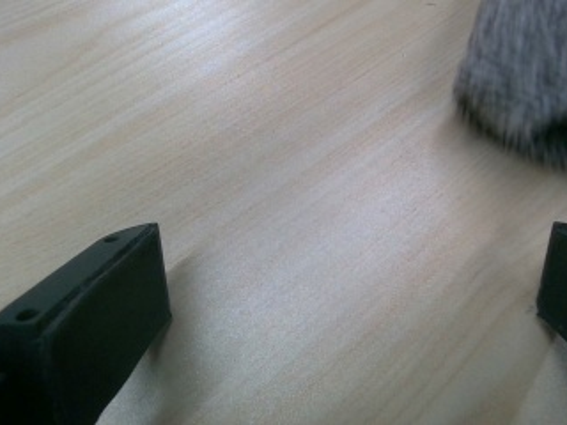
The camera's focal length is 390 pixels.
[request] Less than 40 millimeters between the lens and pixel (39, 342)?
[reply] no
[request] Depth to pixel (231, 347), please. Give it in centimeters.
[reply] 9.5 centimeters
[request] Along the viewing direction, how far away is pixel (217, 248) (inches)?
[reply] 4.2 inches
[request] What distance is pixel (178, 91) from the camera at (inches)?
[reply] 5.3 inches
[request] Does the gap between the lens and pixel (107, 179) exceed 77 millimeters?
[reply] yes
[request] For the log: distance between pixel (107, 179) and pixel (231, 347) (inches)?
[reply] 2.5 inches
